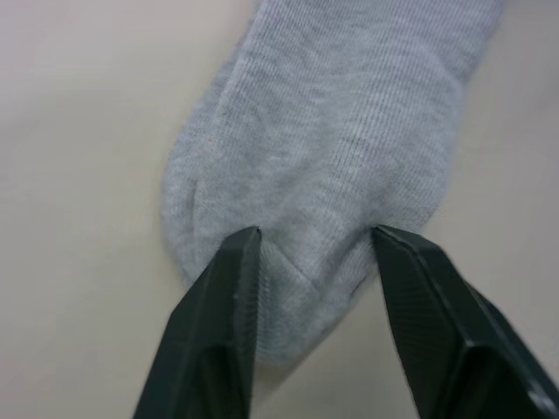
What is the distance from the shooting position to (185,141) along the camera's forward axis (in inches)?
4.22

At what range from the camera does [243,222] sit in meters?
0.099

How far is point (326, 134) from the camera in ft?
0.319

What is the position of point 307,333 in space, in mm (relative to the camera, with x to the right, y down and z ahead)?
(8, 34, 93)

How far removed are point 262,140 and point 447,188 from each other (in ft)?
0.202

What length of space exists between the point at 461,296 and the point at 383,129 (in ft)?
0.162

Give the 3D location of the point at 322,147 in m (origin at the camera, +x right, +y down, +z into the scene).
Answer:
(0.013, -0.017, 0.096)

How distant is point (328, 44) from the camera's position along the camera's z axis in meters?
0.106

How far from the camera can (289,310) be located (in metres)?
0.091

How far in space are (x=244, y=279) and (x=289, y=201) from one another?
3.0cm

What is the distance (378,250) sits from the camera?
0.088 metres

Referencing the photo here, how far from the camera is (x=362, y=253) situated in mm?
94

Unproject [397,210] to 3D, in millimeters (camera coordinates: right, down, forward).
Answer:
(34, 1, 97)

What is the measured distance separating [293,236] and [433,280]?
0.125ft

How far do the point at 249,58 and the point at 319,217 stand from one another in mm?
53

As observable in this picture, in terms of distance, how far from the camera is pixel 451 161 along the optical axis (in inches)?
4.42

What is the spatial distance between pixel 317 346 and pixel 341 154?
0.054m

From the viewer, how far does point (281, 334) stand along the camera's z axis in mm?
92
